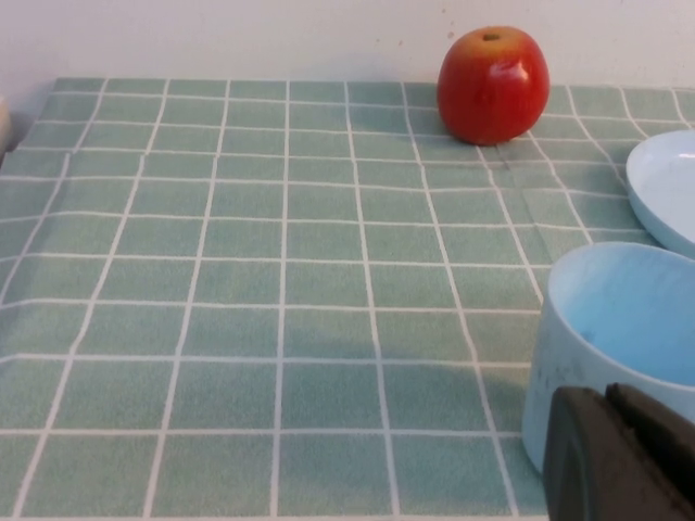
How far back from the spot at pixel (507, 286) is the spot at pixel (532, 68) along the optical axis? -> The depth gap between the spot at pixel (507, 286) and the farther spot at pixel (532, 68) is 93 mm.
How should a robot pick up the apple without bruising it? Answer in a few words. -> Grip it gently around its sides.
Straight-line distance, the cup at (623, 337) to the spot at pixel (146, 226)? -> In the real scene, the cup at (623, 337) and the spot at pixel (146, 226) are separated by 289 mm, point to point.
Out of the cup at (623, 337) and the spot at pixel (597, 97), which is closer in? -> In the comparison between the cup at (623, 337) and the spot at pixel (597, 97), the closer to the camera is the cup at (623, 337).
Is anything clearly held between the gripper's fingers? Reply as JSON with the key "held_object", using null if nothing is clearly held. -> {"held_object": null}
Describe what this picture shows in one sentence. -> A red apple, a light blue cup-like container and a partly visible white dish sit on a green cloth with a white grid pattern, with a dark gripper at the lower right.
